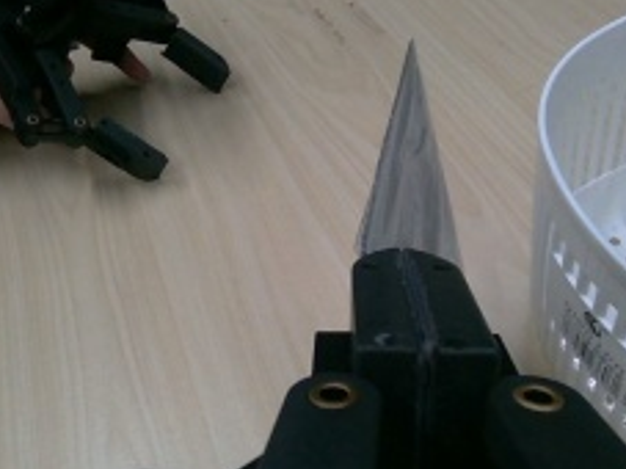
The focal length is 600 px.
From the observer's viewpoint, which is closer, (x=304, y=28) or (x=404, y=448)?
(x=404, y=448)

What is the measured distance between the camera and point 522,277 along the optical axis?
0.851ft

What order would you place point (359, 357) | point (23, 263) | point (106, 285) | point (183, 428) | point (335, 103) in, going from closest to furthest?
point (359, 357), point (183, 428), point (106, 285), point (23, 263), point (335, 103)

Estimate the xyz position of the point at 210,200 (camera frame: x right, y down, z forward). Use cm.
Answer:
(-5.5, -1.9, 33.2)

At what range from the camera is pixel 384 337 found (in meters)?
0.080

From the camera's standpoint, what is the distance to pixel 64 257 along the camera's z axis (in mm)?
325

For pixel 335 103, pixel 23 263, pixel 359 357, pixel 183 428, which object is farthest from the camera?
pixel 335 103

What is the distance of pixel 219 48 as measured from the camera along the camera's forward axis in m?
0.436

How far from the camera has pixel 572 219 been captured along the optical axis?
0.152 m

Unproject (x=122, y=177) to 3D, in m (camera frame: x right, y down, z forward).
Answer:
(-0.111, -0.033, 0.360)

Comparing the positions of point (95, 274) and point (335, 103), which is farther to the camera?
point (335, 103)

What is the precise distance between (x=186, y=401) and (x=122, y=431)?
0.028 m

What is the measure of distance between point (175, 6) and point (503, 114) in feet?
0.959

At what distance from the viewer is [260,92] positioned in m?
0.389

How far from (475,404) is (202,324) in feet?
0.707

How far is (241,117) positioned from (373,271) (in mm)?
287

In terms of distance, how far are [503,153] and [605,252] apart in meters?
0.180

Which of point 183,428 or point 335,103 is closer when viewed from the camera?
point 183,428

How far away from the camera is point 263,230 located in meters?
0.309

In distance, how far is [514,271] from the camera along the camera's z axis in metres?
0.262

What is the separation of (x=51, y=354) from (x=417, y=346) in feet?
0.821

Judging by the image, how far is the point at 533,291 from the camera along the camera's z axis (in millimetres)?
227

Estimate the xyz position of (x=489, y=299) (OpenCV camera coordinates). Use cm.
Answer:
(7.7, 2.8, 25.6)
